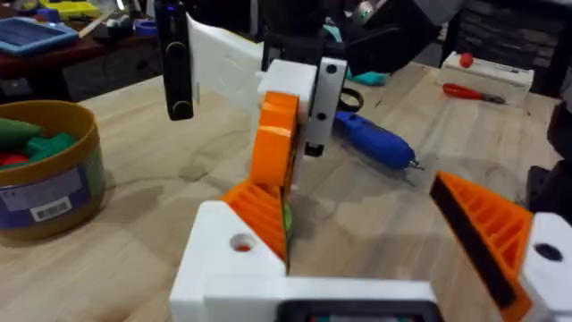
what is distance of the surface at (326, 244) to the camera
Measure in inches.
Depth: 14.2in.
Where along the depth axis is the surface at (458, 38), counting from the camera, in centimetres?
It's 128.1cm away.
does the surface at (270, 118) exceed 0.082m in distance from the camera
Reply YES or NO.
YES.
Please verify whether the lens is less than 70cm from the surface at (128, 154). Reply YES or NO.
YES.
